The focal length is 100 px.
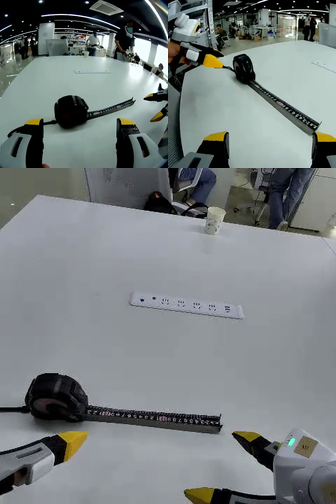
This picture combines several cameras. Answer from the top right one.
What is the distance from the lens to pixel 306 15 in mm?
3981

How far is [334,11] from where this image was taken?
8.442 feet

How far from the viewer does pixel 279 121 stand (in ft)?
0.64

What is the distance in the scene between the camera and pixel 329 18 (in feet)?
9.87

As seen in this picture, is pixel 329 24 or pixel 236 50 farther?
pixel 236 50

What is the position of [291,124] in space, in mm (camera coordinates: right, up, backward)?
(77, -83, -183)

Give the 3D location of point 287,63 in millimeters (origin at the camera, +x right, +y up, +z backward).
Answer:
(156, 91, -424)

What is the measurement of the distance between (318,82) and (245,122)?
10.24 inches

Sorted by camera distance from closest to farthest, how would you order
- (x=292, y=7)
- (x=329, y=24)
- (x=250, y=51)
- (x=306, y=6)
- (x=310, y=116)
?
1. (x=310, y=116)
2. (x=250, y=51)
3. (x=329, y=24)
4. (x=306, y=6)
5. (x=292, y=7)

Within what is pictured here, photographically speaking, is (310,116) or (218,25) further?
(218,25)

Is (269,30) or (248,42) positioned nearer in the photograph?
(248,42)

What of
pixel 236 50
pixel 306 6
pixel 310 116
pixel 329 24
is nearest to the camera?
pixel 310 116

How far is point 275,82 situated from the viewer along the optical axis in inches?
12.30

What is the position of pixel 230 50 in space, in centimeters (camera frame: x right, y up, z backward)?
(-80.7, 116.7, -343.3)

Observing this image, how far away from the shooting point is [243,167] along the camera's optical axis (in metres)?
0.12

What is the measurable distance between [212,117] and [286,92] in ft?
0.68

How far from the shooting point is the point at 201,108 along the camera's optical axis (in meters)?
0.26

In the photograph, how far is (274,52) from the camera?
579 mm

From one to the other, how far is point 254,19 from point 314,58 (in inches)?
221.09

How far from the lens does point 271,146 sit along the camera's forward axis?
152 millimetres

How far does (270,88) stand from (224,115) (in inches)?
5.82

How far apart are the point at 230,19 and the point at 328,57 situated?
590.7cm

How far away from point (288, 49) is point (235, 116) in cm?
57.3
